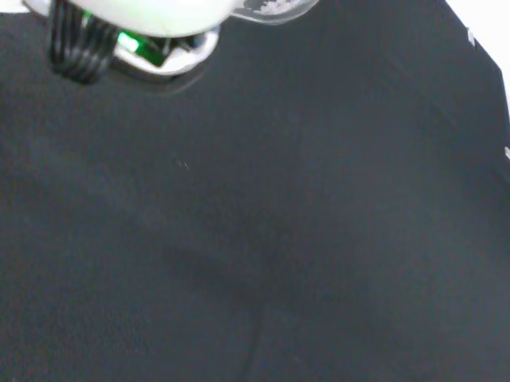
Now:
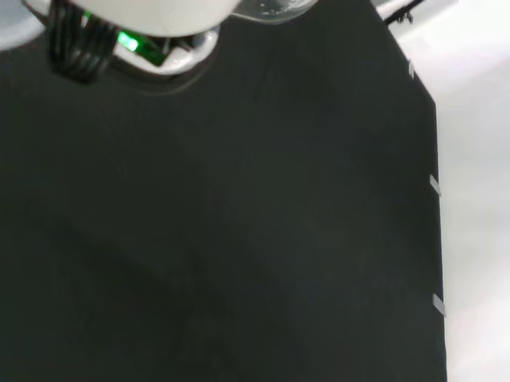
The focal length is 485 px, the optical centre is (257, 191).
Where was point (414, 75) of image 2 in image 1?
[475, 42]
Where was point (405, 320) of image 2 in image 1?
[495, 302]
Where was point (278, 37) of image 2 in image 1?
[326, 17]
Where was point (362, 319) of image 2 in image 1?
[449, 303]
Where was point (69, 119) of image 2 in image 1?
[125, 116]
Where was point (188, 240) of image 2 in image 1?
[255, 230]
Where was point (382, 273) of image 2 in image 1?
[464, 254]
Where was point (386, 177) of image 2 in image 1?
[458, 152]
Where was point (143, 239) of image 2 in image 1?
[209, 231]
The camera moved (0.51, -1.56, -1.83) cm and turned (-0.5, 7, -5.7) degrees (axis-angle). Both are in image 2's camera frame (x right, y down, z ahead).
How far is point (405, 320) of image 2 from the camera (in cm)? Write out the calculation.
Same point in image 1: (495, 302)
Lens distortion: small
With the camera's turn undone = (495, 302) rotated by (0.5, -7, 5.7) degrees = (414, 311)
Parallax in x = 414 - 405 = 9 px, too small to triangulate
Estimated depth ~ 67.4 cm
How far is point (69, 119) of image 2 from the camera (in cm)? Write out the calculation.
Same point in image 1: (125, 116)
Lens distortion: small
With the camera's turn undone = (125, 116) rotated by (0.5, -7, 5.7) degrees = (68, 92)
Parallax in y = 92 - 119 = -27 px
Pixels from centre = 92 - 191 = -99 px
Depth = (focal length * move down - pixels from centre * move ahead) / parallax = (485 * (-1.56) - (-99) * (-1.83)) / (-27) = (-756.6 - 181.17) / (-27) = -937.77 / (-27) = 34.7 cm
